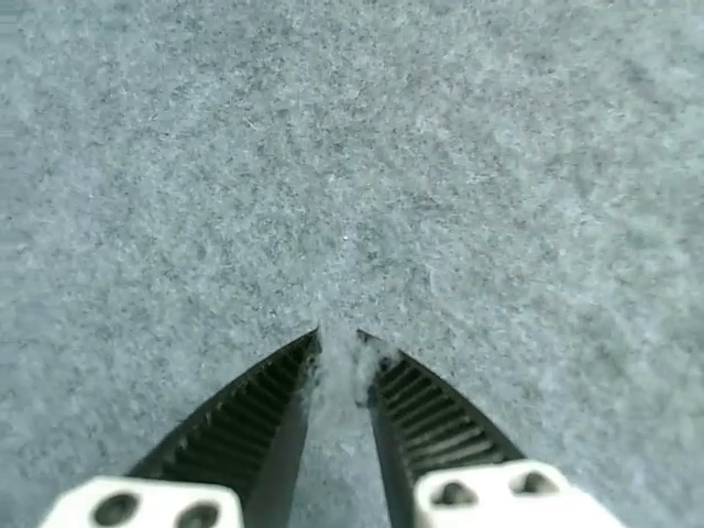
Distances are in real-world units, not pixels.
range the point at [666, 166] to the point at [635, 77]: 2.9 cm
closer to camera (the point at [528, 505] vs the point at [92, 136]): The point at [528, 505]
the point at [639, 180] camera distance: 14.0 cm
